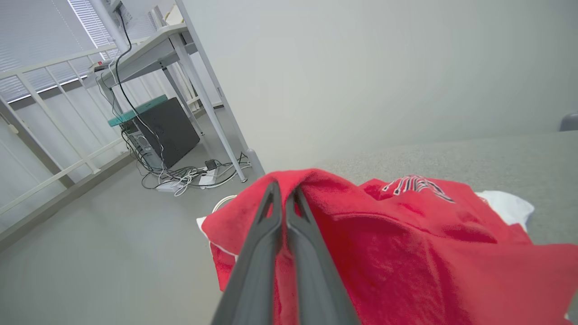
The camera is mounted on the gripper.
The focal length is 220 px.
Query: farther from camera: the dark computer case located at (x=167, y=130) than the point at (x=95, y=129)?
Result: No
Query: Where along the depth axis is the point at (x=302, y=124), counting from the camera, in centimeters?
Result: Around 76.2 cm
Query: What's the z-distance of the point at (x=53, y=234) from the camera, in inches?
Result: Around 57.0 in
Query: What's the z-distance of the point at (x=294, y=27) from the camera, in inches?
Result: Around 23.3 in
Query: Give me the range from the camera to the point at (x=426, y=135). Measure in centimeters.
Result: Around 63.7 cm
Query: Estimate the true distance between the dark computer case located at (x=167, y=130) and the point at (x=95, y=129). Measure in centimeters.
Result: Around 93.0 cm
